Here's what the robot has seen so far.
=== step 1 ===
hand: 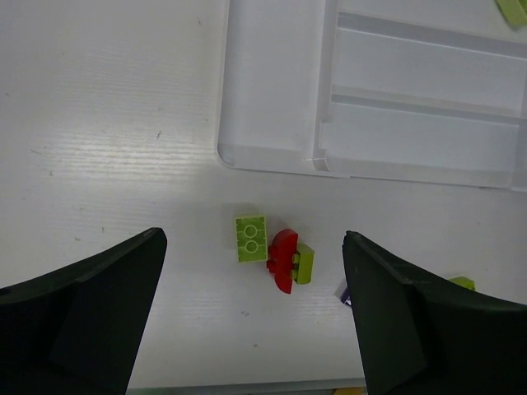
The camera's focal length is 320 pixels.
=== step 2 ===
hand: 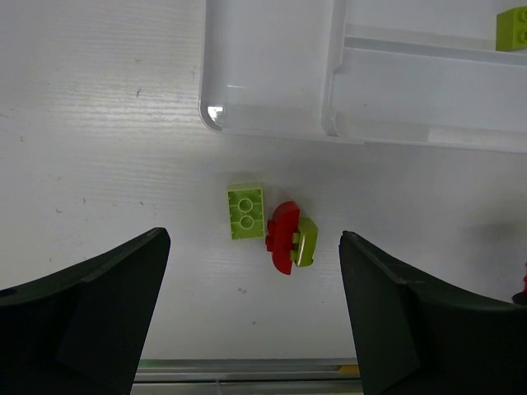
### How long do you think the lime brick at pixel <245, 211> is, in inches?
1.9

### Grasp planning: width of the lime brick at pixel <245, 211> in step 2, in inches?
1.2

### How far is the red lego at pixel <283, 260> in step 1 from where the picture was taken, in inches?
12.8

